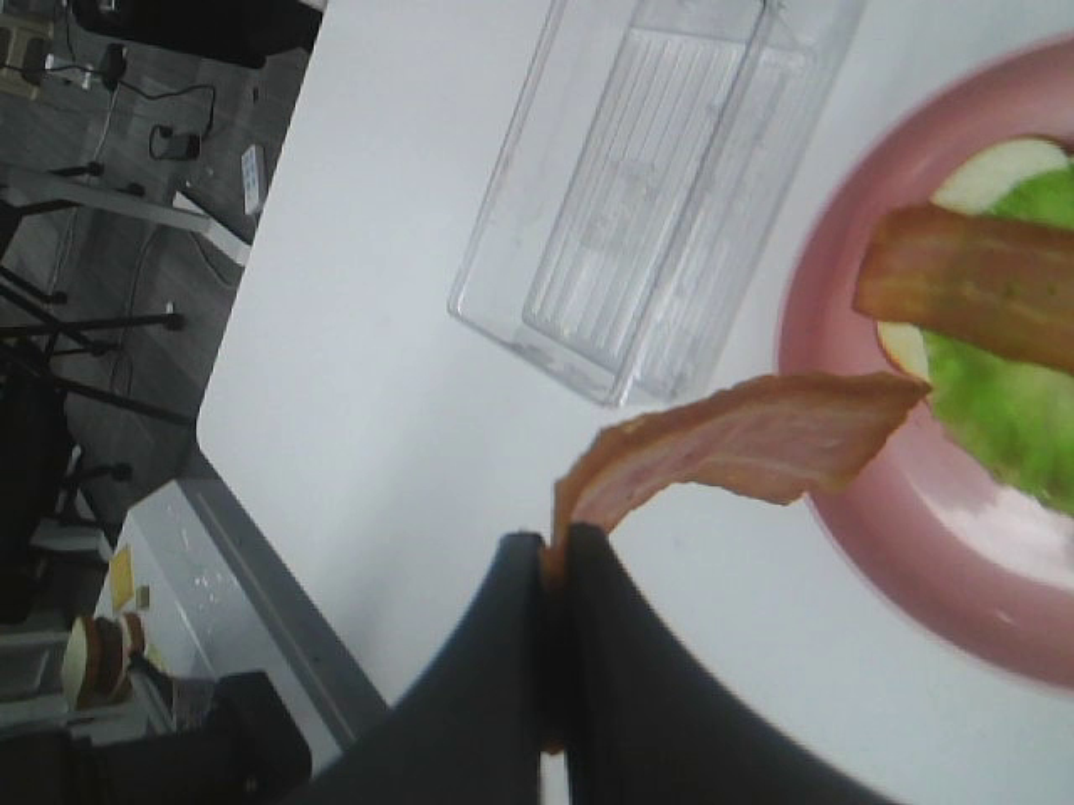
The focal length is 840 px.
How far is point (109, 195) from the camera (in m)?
2.728
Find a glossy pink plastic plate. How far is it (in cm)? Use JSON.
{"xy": [957, 545], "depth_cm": 30.6}
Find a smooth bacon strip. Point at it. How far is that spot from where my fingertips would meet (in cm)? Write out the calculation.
Where the fingertips would meet: pixel (538, 590), depth ~ 12.0 cm
Smooth bacon strip: pixel (982, 280), depth ~ 28.8 cm
Forward = object depth - fingertip depth = 28.8 - 12.0 = 16.8 cm
Right of the fingertips ~ 15.1 cm
Down from the fingertips ~ -6.2 cm
Distance = sqrt(forward**2 + right**2 + down**2) = sqrt(16.8**2 + 15.1**2 + (-6.2)**2) = 23.4 cm
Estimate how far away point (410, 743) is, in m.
0.069
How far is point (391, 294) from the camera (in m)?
0.589
